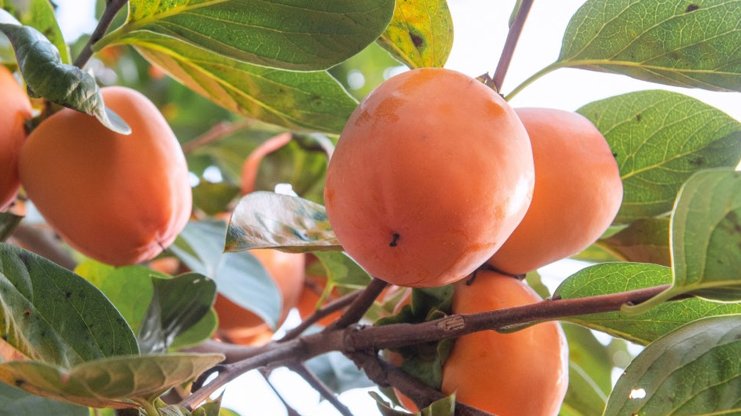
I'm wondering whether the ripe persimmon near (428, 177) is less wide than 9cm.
Yes.
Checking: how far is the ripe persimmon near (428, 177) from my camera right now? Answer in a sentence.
The camera's distance to the ripe persimmon near (428, 177) comes out to 46.6cm.
